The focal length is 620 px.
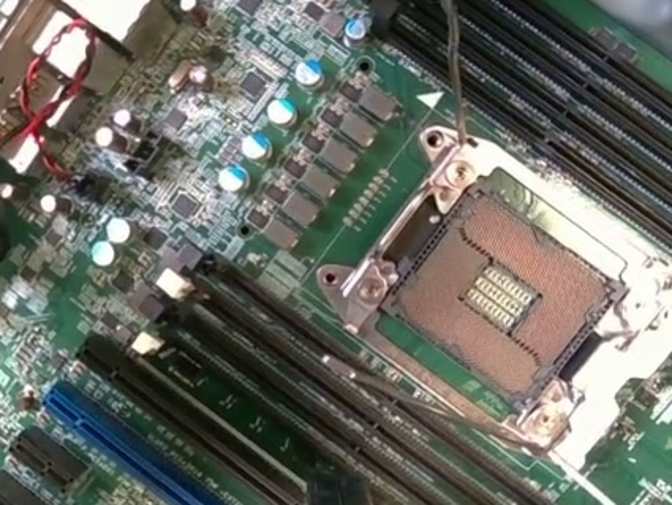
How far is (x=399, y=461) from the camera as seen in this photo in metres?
0.211

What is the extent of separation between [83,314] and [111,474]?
0.188 ft

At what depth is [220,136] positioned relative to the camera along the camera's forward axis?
0.207 metres

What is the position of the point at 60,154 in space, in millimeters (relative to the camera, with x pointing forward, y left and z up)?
(207, 95, 34)

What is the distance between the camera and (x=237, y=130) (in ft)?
0.679

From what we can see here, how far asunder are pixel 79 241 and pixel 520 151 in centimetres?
15.1

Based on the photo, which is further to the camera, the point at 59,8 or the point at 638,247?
the point at 638,247

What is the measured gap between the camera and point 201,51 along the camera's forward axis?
0.206 m

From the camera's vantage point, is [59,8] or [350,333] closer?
[59,8]

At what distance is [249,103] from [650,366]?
0.150m

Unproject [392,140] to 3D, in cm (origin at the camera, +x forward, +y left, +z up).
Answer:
(20.7, -1.8, 3.7)

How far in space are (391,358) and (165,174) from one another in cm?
9.8

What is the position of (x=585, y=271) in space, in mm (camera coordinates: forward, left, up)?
(206, -80, -6)

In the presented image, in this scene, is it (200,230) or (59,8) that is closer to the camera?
(59,8)

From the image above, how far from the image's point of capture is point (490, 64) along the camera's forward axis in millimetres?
201

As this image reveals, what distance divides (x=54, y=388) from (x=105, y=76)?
105 mm

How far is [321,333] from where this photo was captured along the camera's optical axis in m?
0.207

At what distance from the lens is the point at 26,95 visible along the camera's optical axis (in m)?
0.185

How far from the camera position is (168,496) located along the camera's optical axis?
0.201 metres

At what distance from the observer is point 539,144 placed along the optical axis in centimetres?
20.1

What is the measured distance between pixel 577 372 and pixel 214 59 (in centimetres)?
15.6
